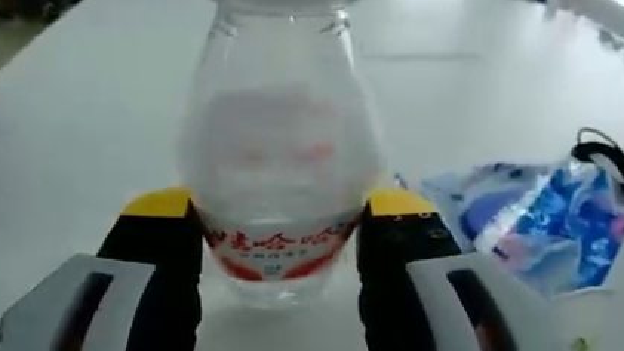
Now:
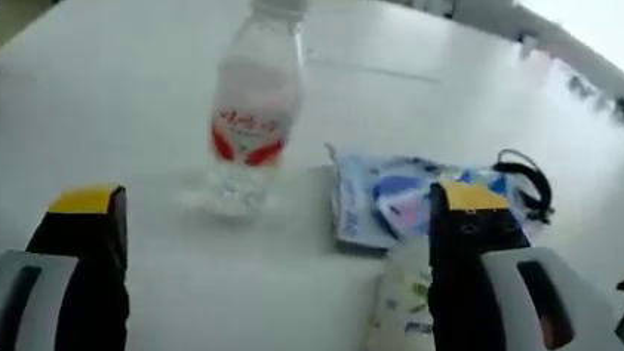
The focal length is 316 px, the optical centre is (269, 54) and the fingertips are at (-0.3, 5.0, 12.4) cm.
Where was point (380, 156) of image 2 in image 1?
[454, 171]
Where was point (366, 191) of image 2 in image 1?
[454, 229]
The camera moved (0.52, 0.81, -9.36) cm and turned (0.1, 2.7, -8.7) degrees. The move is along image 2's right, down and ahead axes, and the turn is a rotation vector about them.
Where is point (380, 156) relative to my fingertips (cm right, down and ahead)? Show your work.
Match in image 1: (454, 171)
Lens distortion: too large to triangulate
Estimated depth ≈ 30.6 cm
Right of the camera ≈ 11.6 cm
Down from the camera ≈ 10.7 cm
From the fingertips = (right, down, depth) − fingertips = (11.6, 10.7, 30.6) − (-0.3, 5.0, 12.4) = (11.9, 5.7, 18.2) cm
Between the fingers? no
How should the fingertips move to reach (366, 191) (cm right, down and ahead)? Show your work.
Match in image 1: (454, 229)
Lens distortion: too large to triangulate
Estimated depth ≈ 25.8 cm
Right of the camera ≈ 8.8 cm
Down from the camera ≈ 12.5 cm
From the fingertips = (right, down, depth) − fingertips = (8.8, 12.5, 25.8) − (-0.3, 5.0, 12.4) = (9.1, 7.5, 13.4) cm
Between the fingers? no
